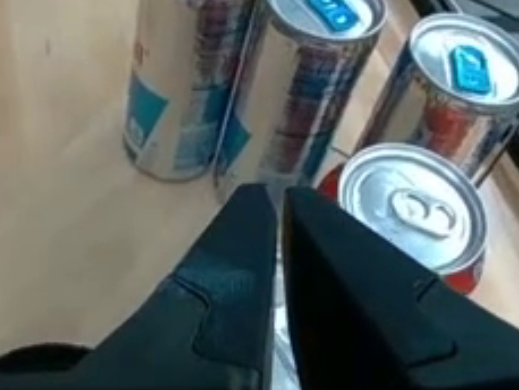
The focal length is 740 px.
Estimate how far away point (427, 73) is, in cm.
28.9
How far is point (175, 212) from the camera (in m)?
0.38
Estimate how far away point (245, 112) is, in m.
0.34
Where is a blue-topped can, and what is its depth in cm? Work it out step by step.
Pixel: (461, 82)
Endpoints: (392, 71), (513, 128)
Size in pixels = sqrt((513 - 392)**2 + (128 - 71)**2) = 134 px
True size ~ 5.3 cm
Distance from the camera = focal length * true size / size in pixels = 740 * 5.3 / 134 = 29.3 cm
